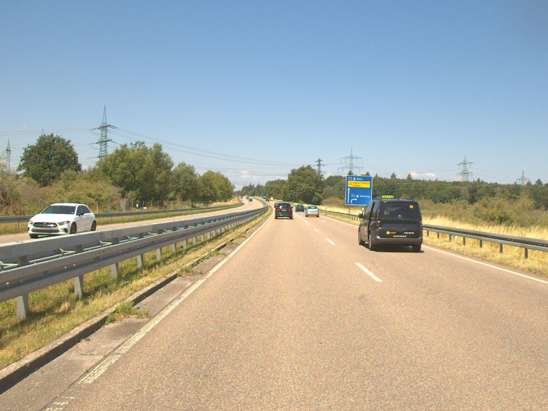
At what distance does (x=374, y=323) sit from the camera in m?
7.68

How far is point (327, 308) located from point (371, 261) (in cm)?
750

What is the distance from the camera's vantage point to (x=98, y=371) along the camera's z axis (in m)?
5.45

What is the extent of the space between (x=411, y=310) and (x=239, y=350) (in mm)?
3407

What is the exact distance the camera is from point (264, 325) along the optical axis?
24.8ft

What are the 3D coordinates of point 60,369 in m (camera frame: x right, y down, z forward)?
(-1.98, 1.45, 5.60)

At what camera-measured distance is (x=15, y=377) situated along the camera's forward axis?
5.11 m

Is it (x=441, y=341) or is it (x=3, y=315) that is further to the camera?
(x=3, y=315)

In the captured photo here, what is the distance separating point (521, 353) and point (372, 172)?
68.7 m

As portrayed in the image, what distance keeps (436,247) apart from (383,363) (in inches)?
649

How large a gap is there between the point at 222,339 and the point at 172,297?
326cm

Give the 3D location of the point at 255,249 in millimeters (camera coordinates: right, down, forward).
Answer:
(-606, 1396, 20006)

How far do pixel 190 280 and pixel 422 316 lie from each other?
17.1ft

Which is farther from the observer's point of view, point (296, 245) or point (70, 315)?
point (296, 245)

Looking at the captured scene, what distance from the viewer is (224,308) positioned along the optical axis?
879 centimetres

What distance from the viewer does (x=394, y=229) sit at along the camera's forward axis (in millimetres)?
19356

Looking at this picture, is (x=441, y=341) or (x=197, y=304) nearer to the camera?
(x=441, y=341)

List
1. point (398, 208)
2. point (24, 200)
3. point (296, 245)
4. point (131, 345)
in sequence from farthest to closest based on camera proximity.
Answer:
1. point (24, 200)
2. point (296, 245)
3. point (398, 208)
4. point (131, 345)

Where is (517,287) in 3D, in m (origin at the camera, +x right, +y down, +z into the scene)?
(4.69, 1.50, 11.23)

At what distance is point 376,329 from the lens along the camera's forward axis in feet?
24.1

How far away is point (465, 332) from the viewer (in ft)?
23.6

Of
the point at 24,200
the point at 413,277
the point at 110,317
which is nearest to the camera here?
the point at 110,317

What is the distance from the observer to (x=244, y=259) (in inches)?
638
